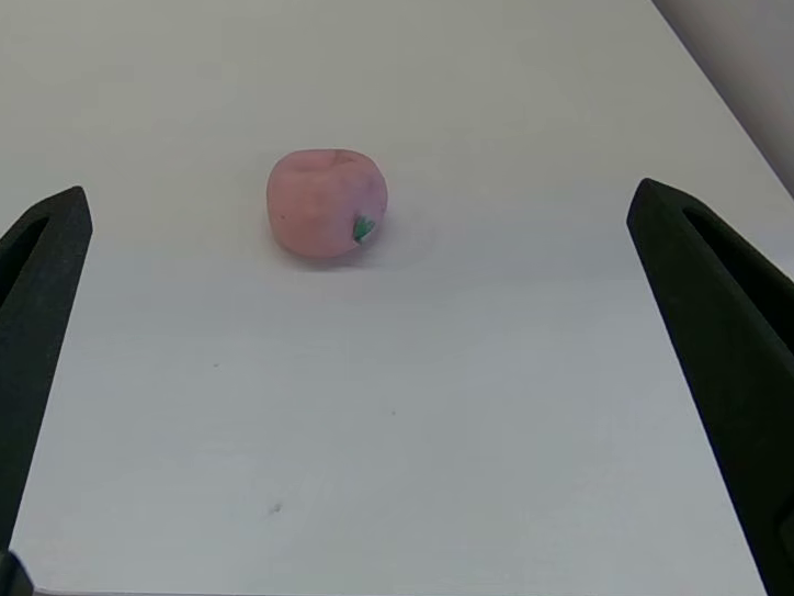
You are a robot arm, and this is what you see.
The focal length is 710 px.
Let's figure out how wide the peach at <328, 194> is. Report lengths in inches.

about 2.5 in

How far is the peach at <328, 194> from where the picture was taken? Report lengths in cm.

about 36.2 cm

